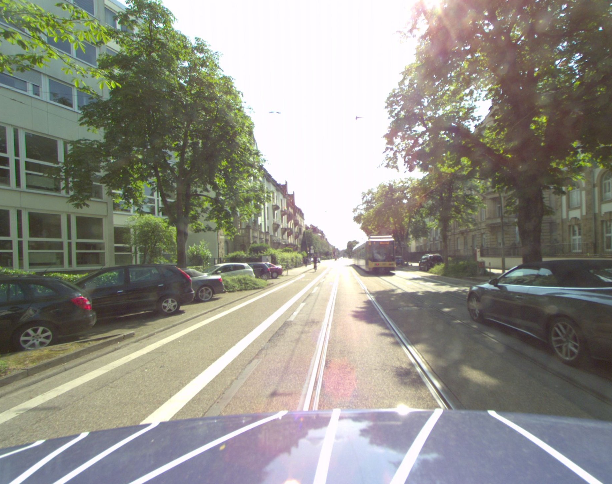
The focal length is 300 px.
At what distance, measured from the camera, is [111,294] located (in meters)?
8.67

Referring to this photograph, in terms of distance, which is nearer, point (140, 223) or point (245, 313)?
point (245, 313)

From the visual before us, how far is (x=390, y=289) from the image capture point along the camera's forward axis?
14.1 meters

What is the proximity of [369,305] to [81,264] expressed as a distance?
16.3 m

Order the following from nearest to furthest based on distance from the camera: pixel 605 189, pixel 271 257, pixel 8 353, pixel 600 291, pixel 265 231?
pixel 600 291 < pixel 8 353 < pixel 605 189 < pixel 271 257 < pixel 265 231

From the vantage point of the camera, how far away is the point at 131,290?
29.2 feet

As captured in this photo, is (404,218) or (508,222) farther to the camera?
(404,218)

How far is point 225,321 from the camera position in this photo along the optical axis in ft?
29.1

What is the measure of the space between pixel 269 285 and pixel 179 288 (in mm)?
9133

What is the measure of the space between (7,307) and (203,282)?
19.5 ft

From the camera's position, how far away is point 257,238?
40309 mm

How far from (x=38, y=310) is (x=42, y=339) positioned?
55 cm

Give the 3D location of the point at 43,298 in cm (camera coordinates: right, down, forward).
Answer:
(-504, 113, 641)

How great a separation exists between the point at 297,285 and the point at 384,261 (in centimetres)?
852

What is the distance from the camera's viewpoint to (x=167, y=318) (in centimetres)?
934

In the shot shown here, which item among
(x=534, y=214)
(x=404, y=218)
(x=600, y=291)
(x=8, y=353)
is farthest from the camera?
(x=404, y=218)

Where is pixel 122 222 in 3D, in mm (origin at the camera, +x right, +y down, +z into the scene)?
(-12540, -1248, 22643)

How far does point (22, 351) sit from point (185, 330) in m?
2.89

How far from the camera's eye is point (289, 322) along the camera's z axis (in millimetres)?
8141

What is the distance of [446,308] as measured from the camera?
8794mm

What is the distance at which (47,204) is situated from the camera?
16139mm

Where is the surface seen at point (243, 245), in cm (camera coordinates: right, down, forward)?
(-771, 50, 4015)

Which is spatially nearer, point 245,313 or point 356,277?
point 245,313
